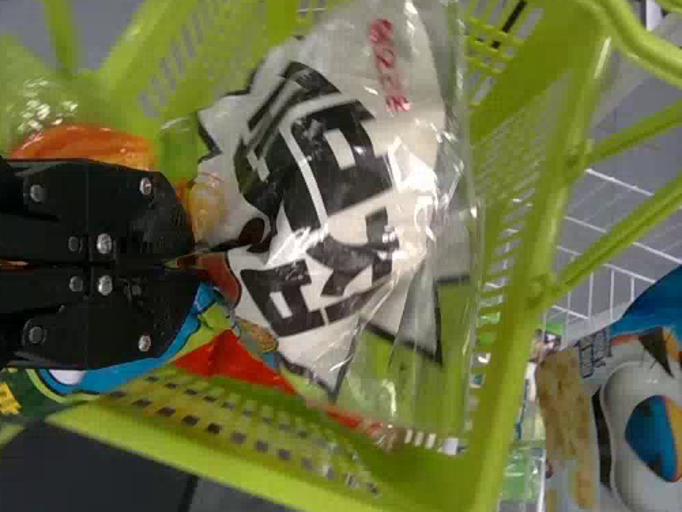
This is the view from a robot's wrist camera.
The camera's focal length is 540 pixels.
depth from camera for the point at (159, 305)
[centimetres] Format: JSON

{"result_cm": 15.6}

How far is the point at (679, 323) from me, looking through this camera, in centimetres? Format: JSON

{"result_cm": 36.6}

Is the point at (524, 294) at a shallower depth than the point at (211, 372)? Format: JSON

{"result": true}

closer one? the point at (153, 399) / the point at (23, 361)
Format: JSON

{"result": "point at (23, 361)"}

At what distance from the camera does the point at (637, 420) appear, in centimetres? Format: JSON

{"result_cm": 36.2}

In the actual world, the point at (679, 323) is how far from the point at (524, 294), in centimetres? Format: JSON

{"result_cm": 14.1}

